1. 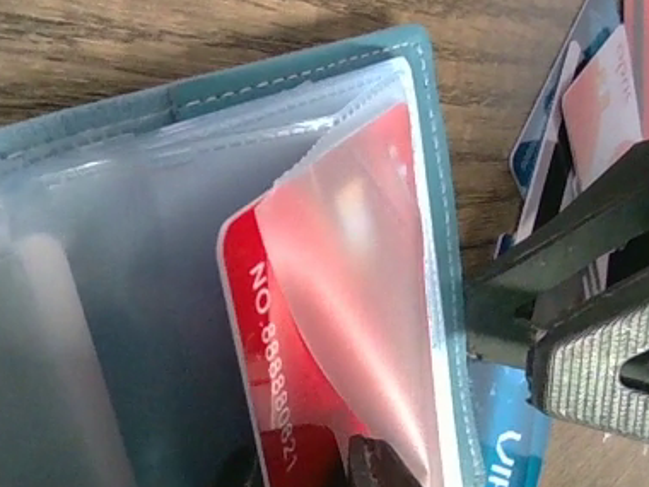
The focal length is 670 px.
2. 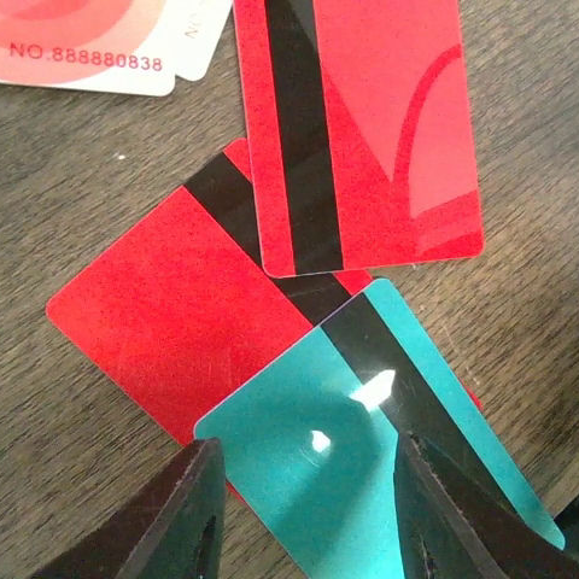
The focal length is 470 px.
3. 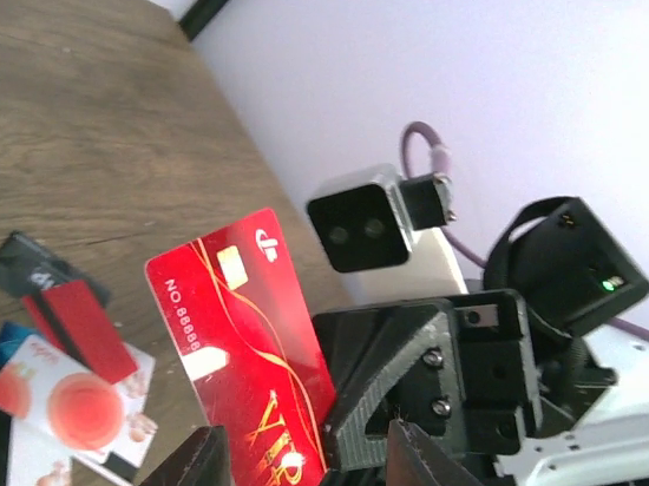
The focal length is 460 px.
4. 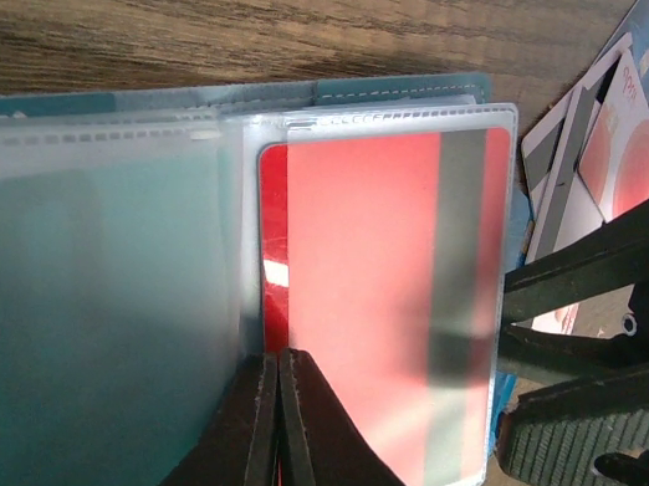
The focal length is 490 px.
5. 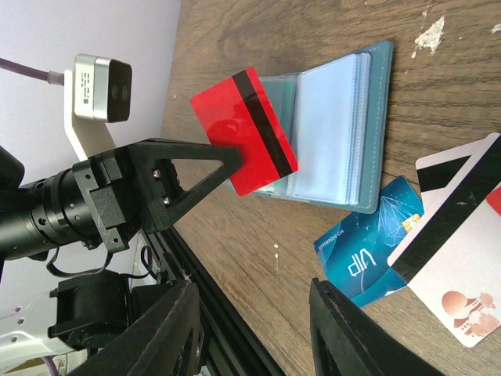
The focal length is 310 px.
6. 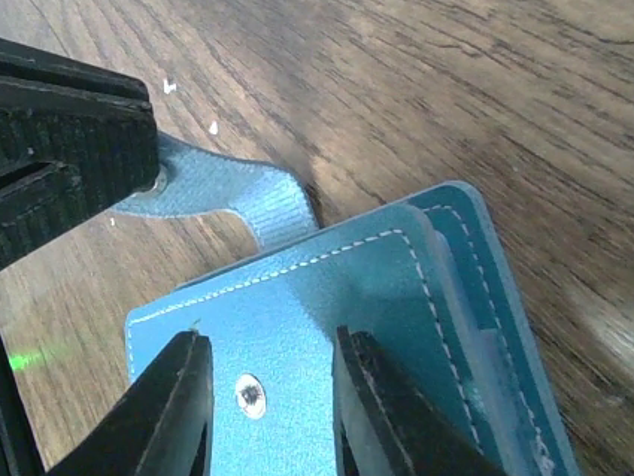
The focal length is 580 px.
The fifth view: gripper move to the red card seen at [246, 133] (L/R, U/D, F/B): left: 0.2 inches, then up: 0.4 inches, then forward: 6.1 inches
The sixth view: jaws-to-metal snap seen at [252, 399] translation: left: 0.1 inches, then down: 0.9 inches, then forward: 0.5 inches
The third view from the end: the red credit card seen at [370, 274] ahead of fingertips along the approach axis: 0.3 inches
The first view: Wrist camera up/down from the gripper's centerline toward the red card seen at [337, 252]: up
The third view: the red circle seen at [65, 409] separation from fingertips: 10.4 inches
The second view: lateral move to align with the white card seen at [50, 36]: left: 1.9 inches
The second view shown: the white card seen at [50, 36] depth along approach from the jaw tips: 1.1 inches
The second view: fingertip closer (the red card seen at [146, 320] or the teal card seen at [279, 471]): the teal card
